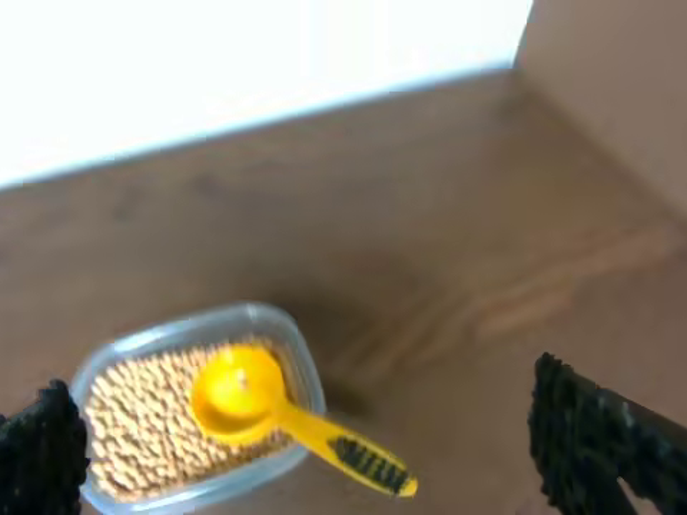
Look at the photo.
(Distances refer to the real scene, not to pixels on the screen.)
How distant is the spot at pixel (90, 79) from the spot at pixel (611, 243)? 55.2 cm
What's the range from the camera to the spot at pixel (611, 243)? 49.3 cm
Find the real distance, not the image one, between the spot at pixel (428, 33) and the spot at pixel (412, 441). 46.6 cm
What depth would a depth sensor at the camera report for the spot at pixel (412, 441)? 35.9 cm
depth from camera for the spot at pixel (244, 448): 30.3 cm
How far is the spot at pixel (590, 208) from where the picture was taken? 52.2 cm
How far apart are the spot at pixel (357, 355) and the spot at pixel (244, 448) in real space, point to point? 13.0 cm
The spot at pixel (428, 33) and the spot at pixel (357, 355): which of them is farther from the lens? The spot at pixel (428, 33)
